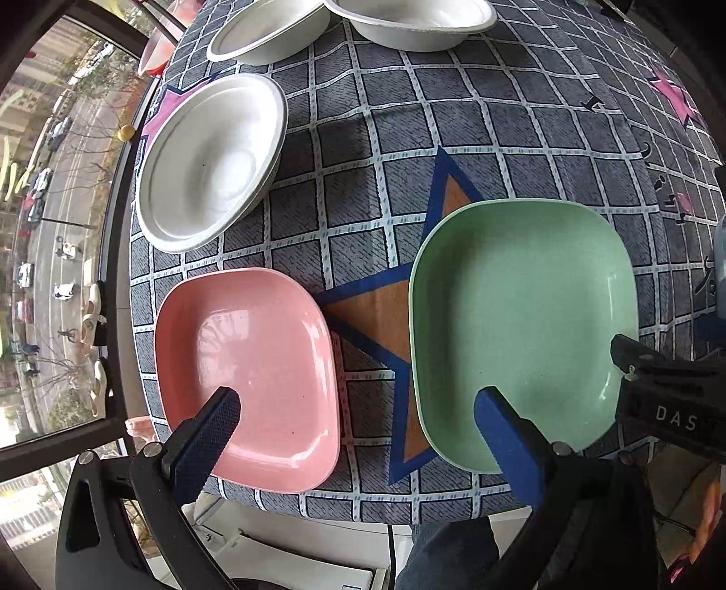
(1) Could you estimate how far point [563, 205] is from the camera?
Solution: 5 inches
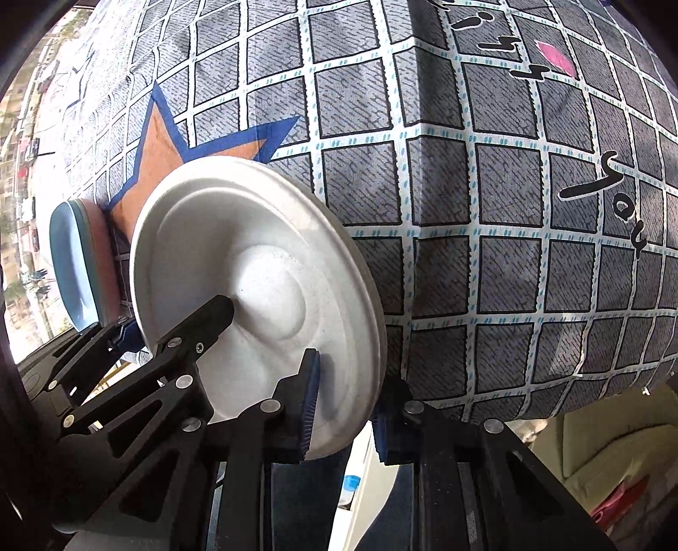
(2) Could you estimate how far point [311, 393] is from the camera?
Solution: 3 inches
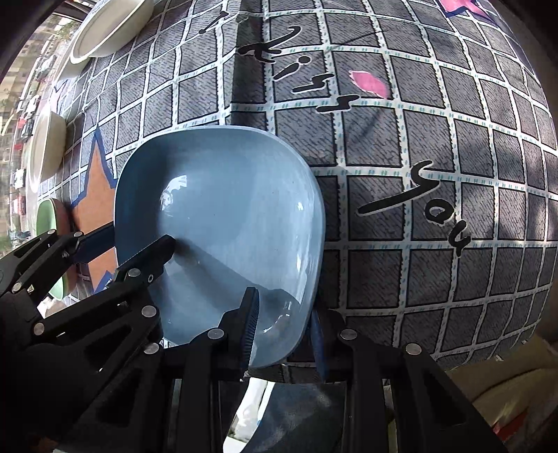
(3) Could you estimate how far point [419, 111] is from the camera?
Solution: 5 inches
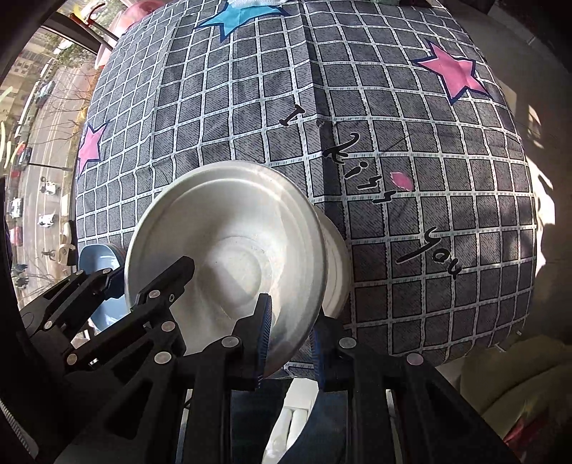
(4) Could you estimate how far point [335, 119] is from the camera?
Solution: 8 inches
